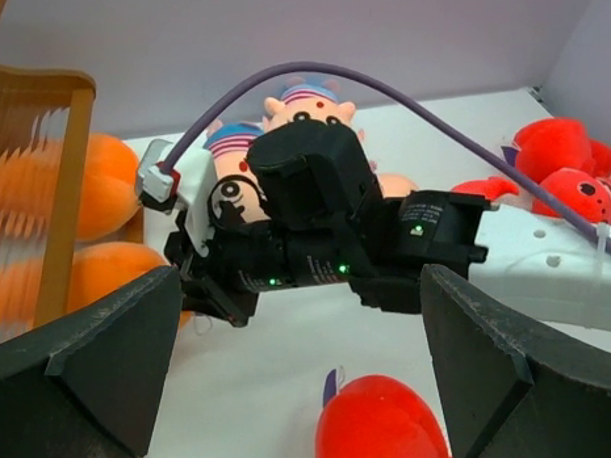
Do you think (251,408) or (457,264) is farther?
(251,408)

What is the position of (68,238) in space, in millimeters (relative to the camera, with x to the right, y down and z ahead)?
(-194, 7, 425)

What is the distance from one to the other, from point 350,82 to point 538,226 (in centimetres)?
54.8

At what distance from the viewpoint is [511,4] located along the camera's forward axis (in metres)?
0.81

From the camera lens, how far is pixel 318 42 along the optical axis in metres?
0.73

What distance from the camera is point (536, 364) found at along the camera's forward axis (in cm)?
7.7

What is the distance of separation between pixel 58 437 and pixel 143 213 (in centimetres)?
57.7

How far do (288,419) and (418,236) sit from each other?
0.28 m

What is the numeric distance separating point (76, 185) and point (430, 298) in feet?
1.32

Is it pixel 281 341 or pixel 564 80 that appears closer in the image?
pixel 281 341

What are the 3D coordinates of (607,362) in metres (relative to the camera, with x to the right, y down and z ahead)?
(0.046, 0.020, 0.076)

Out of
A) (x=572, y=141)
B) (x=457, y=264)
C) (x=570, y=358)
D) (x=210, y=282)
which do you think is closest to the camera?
(x=570, y=358)

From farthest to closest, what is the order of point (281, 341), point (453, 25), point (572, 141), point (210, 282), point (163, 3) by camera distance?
point (453, 25) → point (572, 141) → point (163, 3) → point (281, 341) → point (210, 282)

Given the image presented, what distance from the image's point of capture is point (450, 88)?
0.91 m

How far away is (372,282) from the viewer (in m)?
0.33

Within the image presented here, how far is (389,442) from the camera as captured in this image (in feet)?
1.34

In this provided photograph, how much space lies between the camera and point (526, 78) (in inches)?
37.85

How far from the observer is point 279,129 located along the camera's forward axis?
0.35m

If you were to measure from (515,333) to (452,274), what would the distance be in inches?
1.64

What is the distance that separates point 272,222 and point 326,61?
0.46m

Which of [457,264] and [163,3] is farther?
[163,3]

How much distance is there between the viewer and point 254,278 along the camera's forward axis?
1.281 ft

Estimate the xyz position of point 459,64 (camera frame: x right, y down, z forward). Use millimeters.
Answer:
(265, -283, 871)
